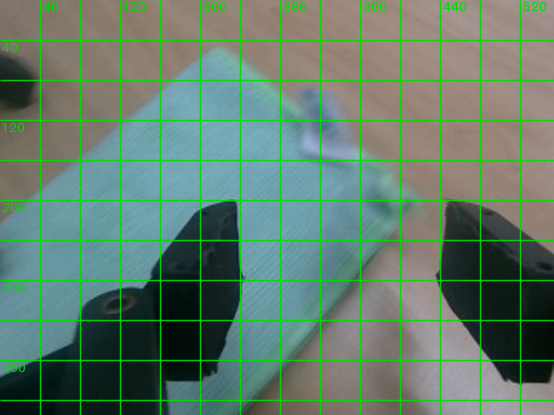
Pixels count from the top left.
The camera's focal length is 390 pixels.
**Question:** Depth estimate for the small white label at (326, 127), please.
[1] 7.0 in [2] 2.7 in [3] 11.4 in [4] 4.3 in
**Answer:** 1

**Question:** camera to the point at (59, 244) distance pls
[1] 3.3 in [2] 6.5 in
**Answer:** 2

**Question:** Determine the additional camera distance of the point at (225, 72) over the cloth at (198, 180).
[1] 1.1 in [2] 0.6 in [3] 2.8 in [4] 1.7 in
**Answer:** 1

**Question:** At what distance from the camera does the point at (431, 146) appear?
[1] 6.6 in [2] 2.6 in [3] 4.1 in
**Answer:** 1

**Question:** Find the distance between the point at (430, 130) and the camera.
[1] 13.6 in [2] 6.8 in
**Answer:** 2

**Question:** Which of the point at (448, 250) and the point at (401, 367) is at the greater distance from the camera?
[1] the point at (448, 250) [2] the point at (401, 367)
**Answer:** 2

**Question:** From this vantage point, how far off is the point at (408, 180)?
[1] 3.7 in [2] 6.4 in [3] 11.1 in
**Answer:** 2

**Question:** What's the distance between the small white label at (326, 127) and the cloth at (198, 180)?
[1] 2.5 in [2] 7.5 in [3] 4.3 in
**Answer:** 1

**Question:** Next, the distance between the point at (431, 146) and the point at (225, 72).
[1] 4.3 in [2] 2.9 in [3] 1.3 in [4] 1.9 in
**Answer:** 1

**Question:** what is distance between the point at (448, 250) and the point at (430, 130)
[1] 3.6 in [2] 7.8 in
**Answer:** 1

